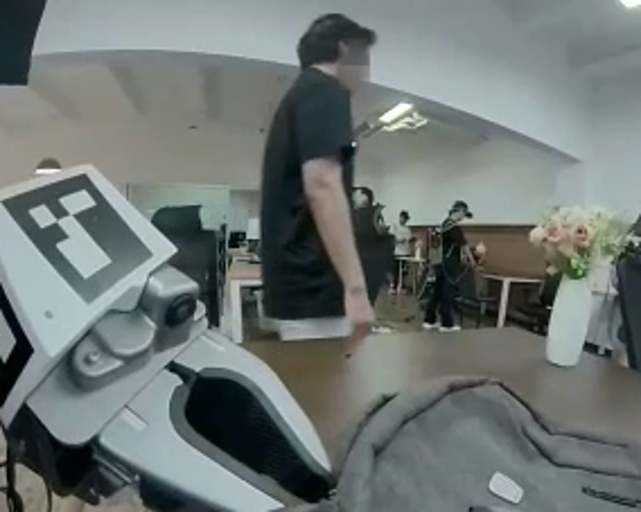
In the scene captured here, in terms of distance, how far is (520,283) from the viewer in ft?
12.65

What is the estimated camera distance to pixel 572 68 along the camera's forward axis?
296.7 centimetres

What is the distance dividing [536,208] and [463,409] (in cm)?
449.8

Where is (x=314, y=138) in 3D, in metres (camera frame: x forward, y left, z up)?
(0.909, 0.020, 0.304)

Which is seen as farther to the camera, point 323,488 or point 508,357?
point 508,357

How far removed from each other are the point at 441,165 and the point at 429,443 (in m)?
6.22

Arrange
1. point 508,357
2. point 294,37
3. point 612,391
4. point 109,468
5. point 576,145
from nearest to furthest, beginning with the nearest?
point 109,468 → point 612,391 → point 508,357 → point 294,37 → point 576,145

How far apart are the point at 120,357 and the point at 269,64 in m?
2.54

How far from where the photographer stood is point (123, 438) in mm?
117

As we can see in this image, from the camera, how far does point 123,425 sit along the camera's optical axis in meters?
0.12

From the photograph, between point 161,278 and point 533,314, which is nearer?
point 161,278

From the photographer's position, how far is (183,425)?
136 mm

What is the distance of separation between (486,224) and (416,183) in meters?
2.00

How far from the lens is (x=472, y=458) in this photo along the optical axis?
201 millimetres

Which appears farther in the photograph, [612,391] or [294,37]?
[294,37]

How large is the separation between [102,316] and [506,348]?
72.8 cm

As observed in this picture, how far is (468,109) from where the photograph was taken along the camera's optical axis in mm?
2701

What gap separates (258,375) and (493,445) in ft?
0.64

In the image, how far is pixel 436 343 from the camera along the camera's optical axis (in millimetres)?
676

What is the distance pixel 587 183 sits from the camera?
306.8 centimetres

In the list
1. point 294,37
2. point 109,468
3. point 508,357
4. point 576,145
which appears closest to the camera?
point 109,468

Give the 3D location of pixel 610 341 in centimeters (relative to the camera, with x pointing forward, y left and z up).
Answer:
(272.1, -308.5, -78.2)

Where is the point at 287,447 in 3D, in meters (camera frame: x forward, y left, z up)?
(0.160, 0.021, -0.097)
